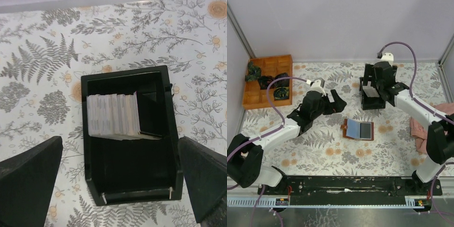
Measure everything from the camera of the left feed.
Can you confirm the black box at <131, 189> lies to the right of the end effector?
yes
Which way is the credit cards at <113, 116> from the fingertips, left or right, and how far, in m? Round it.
0.01 meters to the left
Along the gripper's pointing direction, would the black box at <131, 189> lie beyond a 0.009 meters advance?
yes
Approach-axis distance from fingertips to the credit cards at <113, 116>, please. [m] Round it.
0.09 meters
